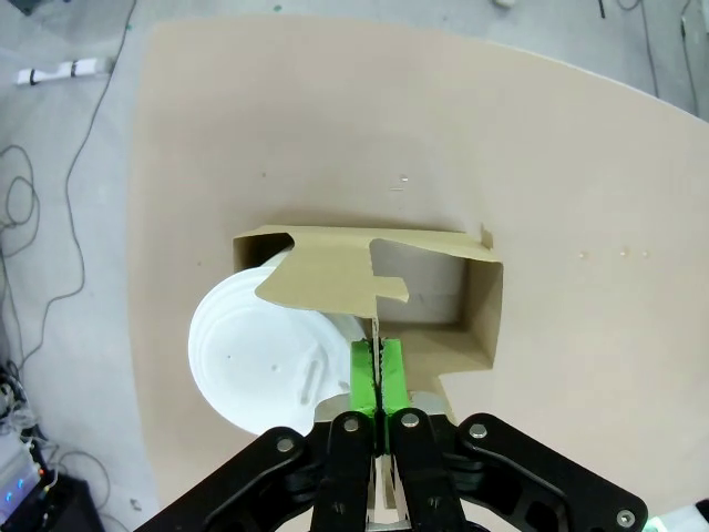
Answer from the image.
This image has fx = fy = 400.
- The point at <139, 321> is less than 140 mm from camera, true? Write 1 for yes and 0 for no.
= 0
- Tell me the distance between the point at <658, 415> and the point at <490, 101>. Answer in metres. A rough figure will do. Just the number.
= 0.51
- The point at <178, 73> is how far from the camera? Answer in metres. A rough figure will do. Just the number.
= 0.32
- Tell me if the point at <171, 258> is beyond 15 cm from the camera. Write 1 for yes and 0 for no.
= 1
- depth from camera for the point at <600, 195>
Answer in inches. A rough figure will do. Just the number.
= 15
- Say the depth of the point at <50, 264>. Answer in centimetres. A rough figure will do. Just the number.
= 102
